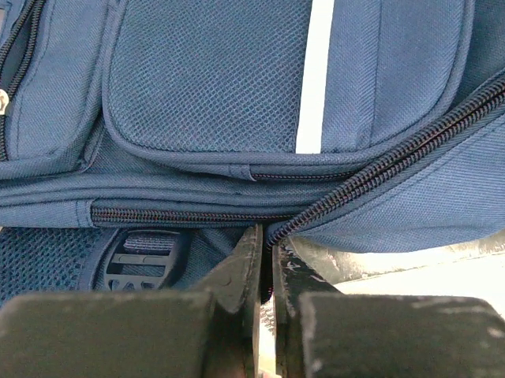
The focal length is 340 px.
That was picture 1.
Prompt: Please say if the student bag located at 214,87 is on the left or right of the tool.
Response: left

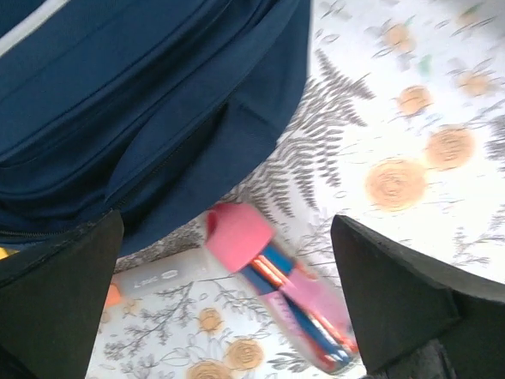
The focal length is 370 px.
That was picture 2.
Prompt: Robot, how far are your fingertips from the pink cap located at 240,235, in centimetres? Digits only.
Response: 9.2

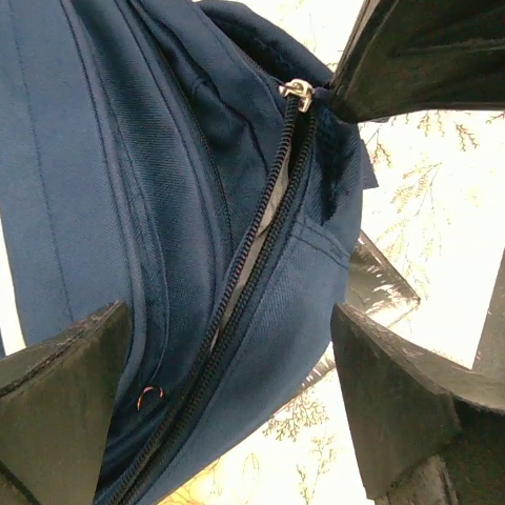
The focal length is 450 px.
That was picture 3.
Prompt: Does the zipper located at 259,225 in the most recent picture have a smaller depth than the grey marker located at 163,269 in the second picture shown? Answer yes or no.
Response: yes

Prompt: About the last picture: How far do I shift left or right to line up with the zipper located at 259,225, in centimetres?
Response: right: 1.2

